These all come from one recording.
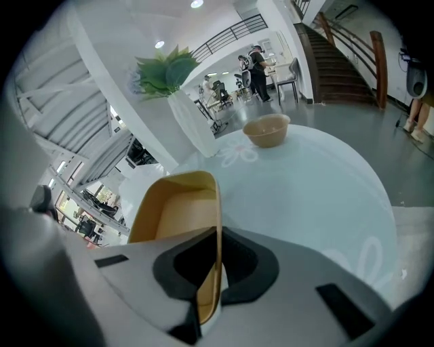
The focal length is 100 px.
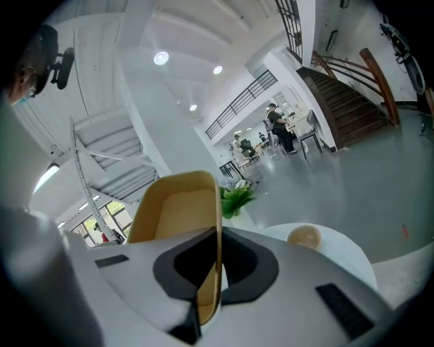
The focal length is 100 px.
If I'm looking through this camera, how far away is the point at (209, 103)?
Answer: Somewhere near 519.3 cm.
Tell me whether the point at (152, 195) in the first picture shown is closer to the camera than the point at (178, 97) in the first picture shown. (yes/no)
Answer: yes
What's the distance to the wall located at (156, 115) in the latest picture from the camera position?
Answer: I'd estimate 43.7 cm.
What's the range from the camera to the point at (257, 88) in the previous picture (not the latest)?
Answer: Roughly 198.6 cm.
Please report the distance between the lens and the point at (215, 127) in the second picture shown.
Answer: Depth: 579.1 cm.
